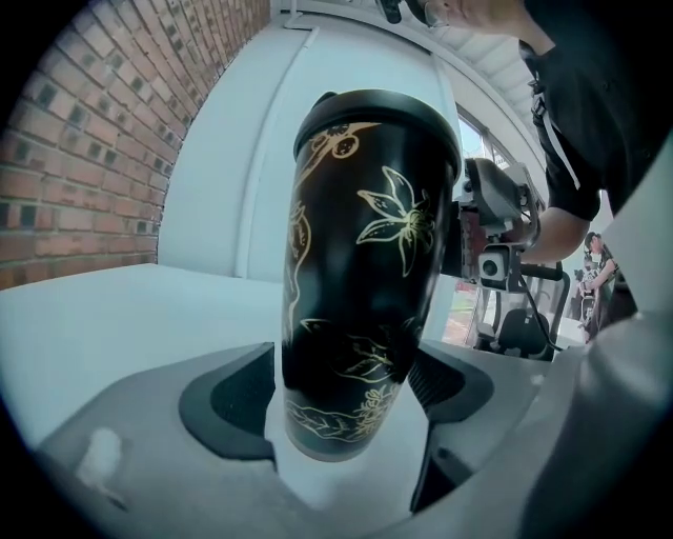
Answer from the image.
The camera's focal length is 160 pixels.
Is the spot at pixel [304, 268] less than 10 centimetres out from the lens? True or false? True.
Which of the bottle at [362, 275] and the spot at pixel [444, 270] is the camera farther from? That's the spot at pixel [444, 270].
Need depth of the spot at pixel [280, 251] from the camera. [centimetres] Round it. It's about 55 centimetres away.
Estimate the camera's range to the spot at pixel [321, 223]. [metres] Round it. Roughly 0.07 metres from the viewpoint.
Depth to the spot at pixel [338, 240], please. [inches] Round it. Roughly 3 inches.
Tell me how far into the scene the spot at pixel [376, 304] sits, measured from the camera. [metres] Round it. Its depth is about 0.07 metres.
